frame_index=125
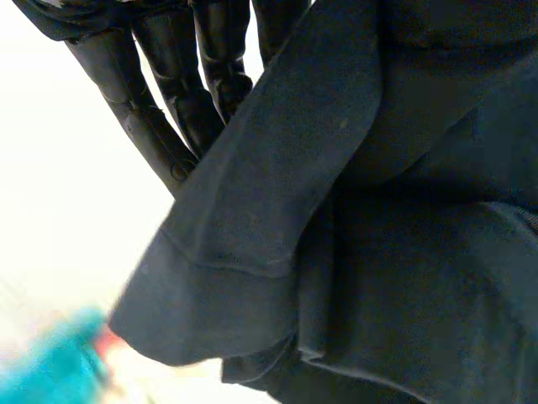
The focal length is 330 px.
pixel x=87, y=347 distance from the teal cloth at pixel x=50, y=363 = 0.042 meters
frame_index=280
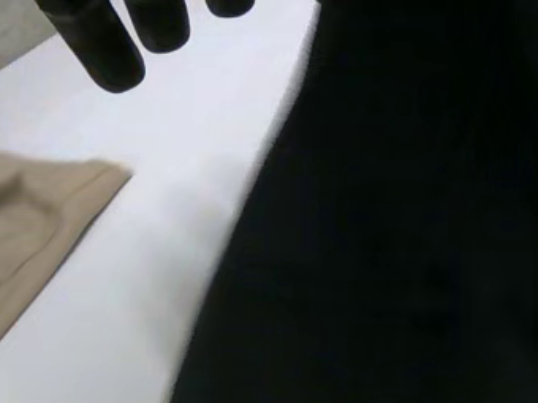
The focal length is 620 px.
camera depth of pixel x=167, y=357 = 0.229 meters
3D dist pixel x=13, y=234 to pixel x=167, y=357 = 0.117 meters
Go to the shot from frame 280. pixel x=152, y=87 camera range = 0.375 meters
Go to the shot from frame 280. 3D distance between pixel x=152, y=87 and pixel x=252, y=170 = 0.117 meters
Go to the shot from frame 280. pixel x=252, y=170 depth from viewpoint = 0.289 meters
